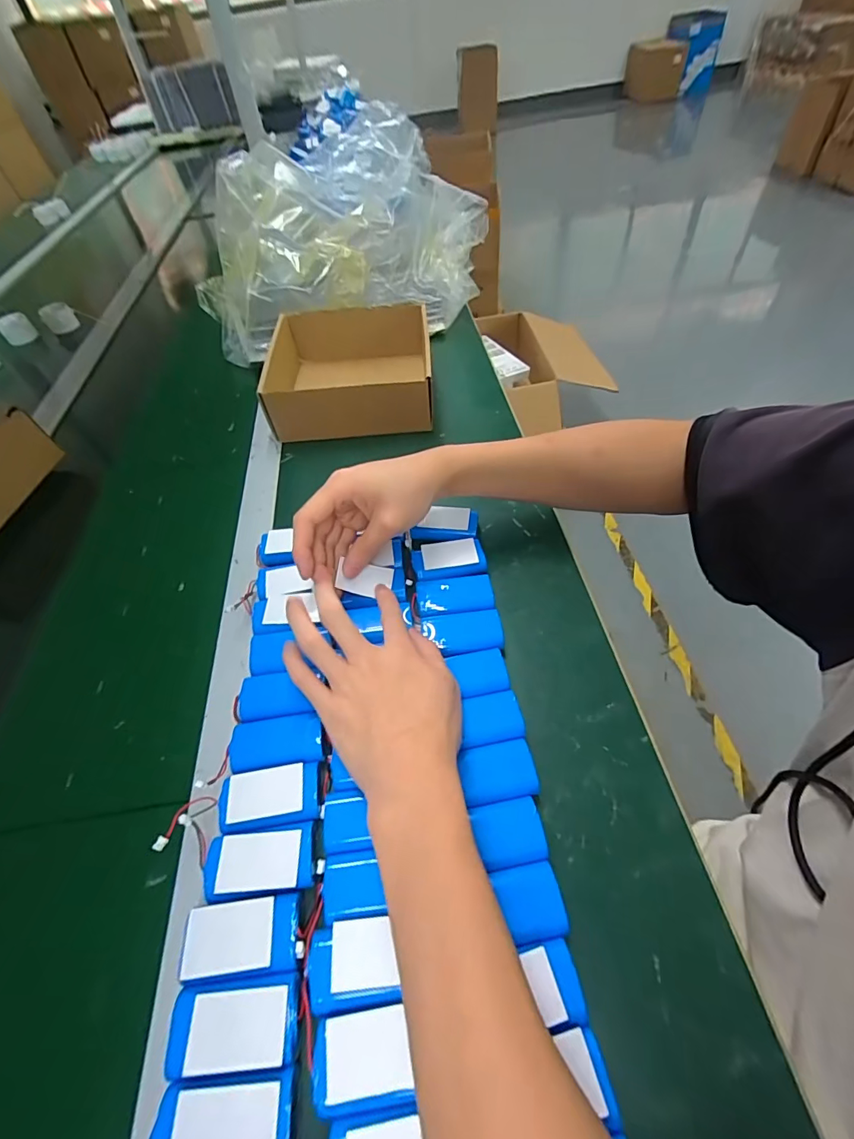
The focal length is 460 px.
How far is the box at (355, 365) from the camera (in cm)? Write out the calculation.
Endpoints: (261, 373), (431, 373)
Actual size ~ 22.8 cm
Size in the image = 431 - 261 = 170 px
Distance from the camera = focal length * actual size / size in the image = 460 * 22.8 / 170 = 61.7 cm
